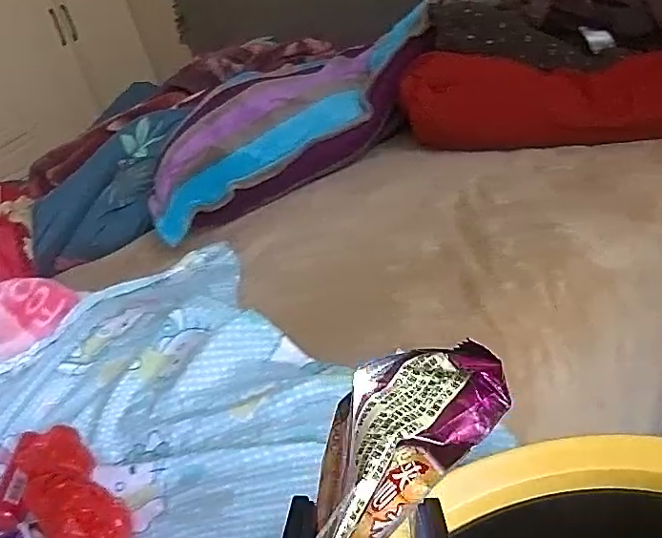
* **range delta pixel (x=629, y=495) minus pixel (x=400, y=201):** -47.2 cm
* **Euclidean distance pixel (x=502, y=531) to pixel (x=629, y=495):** 6.7 cm
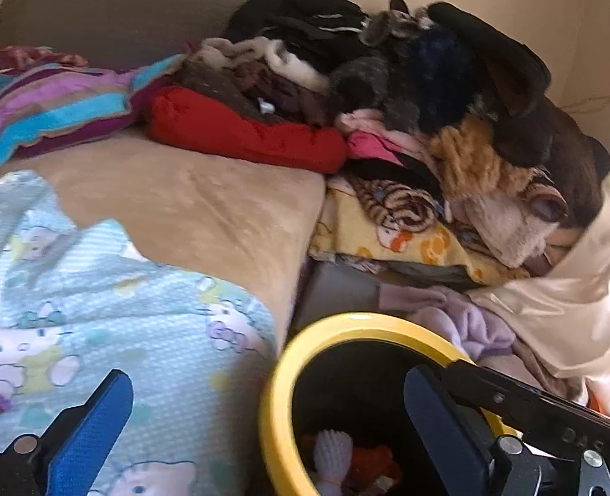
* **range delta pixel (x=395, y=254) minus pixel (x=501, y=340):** 25.0 cm
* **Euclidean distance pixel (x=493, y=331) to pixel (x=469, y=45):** 71.2 cm
